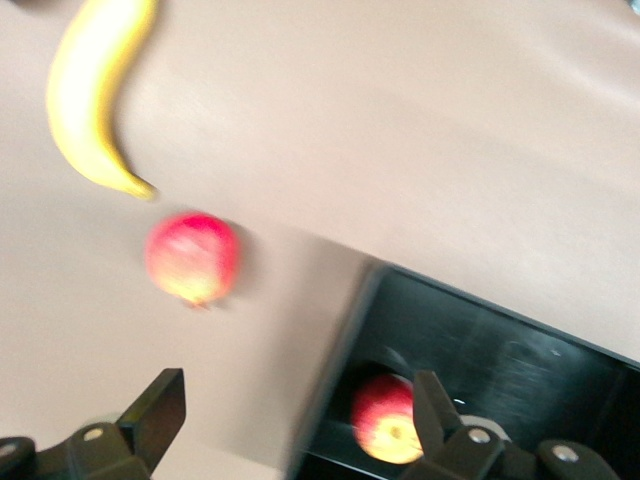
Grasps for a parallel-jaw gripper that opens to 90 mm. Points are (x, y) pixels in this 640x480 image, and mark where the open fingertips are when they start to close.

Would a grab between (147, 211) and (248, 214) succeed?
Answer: No

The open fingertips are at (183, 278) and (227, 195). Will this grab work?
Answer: No

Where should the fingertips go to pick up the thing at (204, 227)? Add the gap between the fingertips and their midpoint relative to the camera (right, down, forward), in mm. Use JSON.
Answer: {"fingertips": [[176, 210], [222, 300]], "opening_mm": 90, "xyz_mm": [-111, 10, 346]}

